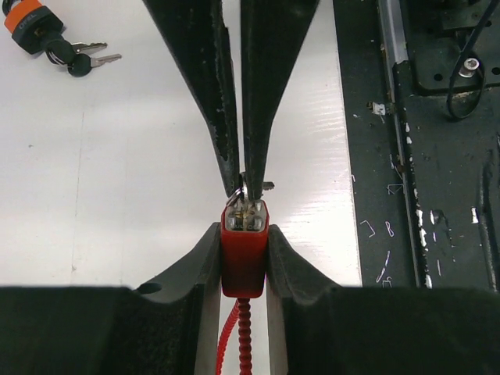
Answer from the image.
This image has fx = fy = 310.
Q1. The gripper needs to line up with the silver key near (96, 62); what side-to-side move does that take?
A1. Left 14.7 cm

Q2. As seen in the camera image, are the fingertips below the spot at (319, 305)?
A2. No

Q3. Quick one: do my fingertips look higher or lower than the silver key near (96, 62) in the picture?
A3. Lower

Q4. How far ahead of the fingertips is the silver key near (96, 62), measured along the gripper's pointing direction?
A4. 20.3 cm

